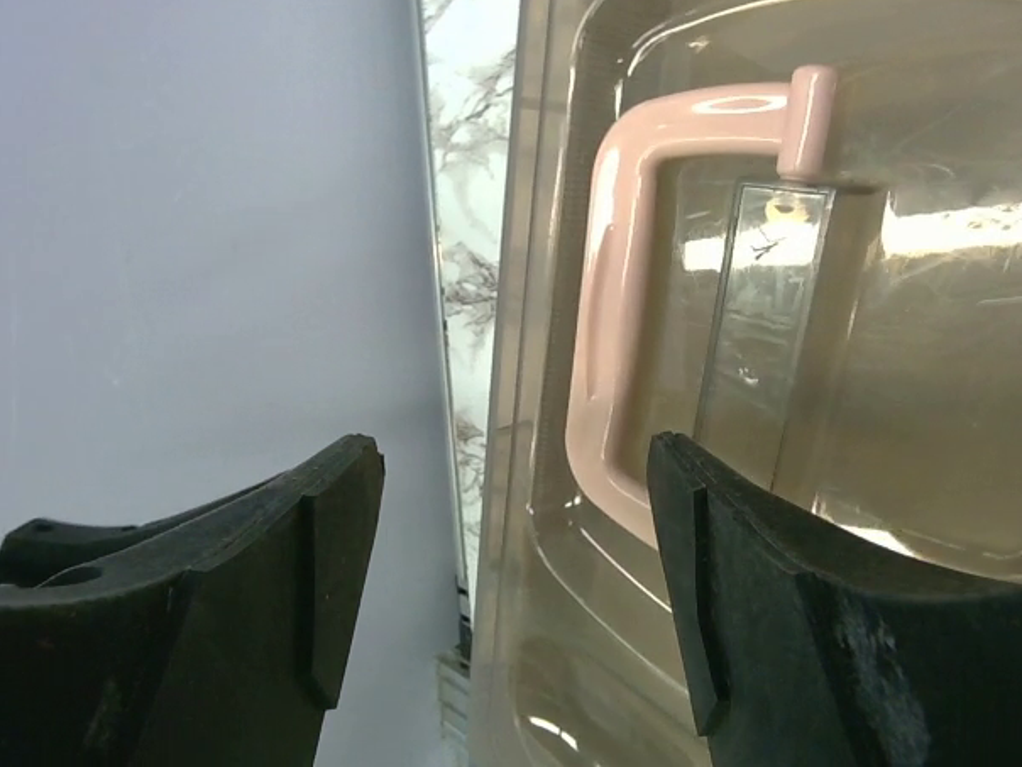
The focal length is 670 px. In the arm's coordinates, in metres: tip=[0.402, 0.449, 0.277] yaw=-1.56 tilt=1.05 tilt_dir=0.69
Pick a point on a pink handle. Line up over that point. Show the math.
Pink handle: pixel (741, 119)
Going straight down, the gripper lands at: (639, 422)
Gap right in the image ≈ 0.032 m
Gap up in the image ≈ 0.072 m
Image right, in the arm's axes = (cos(yaw), sin(yaw)) = (cos(-1.56), sin(-1.56)) = (0.011, -1.000)
Image up, in the arm's axes = (-sin(yaw), cos(yaw)) = (1.000, 0.011)
Move = gap right × image right + gap up × image up = 0.032 × (0.011, -1.000) + 0.072 × (1.000, 0.011) = (0.072, -0.031) m
New position = tip + move = (0.402, 0.449) + (0.072, -0.031) = (0.474, 0.418) m
Length of the move = √(0.072² + (-0.031)²) = 0.078 m
Lined up to begin with (within 0.02 m)? 0.078 ≥ 0.02, so no
